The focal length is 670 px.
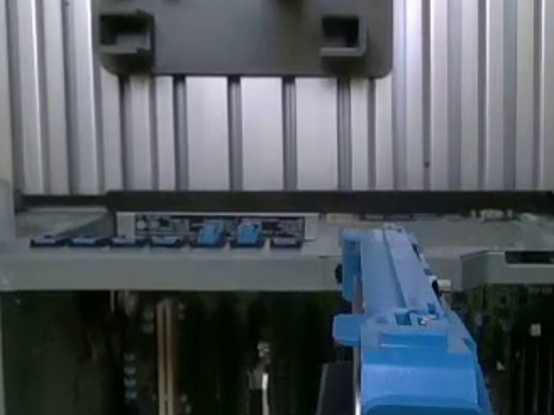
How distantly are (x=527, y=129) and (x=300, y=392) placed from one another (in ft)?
0.814

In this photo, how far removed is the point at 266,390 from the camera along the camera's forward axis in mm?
469

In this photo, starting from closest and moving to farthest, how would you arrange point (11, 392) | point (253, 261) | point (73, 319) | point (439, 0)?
point (253, 261) → point (11, 392) → point (73, 319) → point (439, 0)

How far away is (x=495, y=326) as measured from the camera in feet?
1.537

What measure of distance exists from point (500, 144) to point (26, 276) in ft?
1.051

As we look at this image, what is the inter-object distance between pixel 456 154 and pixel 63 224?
26.7 centimetres

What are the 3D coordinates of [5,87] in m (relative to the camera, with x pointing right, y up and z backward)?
(-0.193, 0.086, -0.495)

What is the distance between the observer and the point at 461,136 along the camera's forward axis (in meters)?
0.471

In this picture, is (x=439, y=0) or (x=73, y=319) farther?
(x=439, y=0)

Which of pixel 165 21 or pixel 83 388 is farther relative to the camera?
pixel 165 21

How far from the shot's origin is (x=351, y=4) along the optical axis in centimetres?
46.4

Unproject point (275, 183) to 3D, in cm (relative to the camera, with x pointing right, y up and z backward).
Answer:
(0.0, 1.7, -48.6)

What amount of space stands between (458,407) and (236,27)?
1.322 feet

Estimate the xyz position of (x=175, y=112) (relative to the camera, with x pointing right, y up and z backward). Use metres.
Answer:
(-0.072, 0.068, -0.488)

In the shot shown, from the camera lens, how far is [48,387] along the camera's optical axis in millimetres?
393

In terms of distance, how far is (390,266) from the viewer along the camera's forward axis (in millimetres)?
186

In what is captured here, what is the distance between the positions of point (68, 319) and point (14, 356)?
6.5 cm

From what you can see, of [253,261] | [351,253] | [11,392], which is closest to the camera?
[351,253]

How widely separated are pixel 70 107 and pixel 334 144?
0.627 feet

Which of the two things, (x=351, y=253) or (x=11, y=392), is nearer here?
(x=351, y=253)

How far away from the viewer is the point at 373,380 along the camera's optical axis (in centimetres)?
11.2

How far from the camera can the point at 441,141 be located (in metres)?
0.473

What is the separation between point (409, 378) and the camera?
0.111 meters
